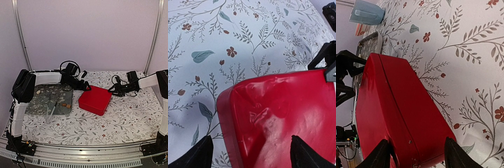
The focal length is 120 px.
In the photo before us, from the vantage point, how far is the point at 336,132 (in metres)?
0.50

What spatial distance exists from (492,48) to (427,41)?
97mm

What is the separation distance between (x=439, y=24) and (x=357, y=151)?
0.80m

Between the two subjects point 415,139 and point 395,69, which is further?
point 395,69

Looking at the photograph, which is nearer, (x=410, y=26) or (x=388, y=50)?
(x=410, y=26)

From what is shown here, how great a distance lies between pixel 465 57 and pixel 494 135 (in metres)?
0.08

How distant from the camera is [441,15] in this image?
14.8cm

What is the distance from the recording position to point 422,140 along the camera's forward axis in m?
0.10

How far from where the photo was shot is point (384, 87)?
0.13m

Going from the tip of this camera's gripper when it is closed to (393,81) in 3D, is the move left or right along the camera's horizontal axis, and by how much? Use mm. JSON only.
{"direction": "left", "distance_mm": 31}

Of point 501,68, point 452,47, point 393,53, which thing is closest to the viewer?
point 501,68

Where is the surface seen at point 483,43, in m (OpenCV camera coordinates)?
(0.063, -0.040, 0.102)

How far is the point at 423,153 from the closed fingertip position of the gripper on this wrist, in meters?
0.01

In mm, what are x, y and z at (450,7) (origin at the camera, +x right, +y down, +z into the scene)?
(42, -103, 135)

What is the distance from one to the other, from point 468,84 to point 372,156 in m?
0.11

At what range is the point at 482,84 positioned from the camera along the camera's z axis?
0.336ft

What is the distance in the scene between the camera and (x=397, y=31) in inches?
9.88

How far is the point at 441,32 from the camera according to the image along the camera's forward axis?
148mm

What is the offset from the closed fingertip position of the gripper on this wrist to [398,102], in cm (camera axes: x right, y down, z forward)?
(-2.0, -3.2, 3.0)

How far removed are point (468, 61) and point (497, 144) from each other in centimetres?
8.6

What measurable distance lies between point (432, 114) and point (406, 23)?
0.616 ft

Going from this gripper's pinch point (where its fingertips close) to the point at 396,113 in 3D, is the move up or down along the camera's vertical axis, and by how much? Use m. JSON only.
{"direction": "up", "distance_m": 0.024}

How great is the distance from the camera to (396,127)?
9.9cm

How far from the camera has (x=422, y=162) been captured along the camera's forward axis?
88mm

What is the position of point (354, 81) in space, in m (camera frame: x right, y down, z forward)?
(-0.380, -0.013, 0.620)

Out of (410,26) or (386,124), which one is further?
(410,26)

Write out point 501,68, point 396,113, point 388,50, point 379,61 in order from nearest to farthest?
point 501,68
point 396,113
point 379,61
point 388,50
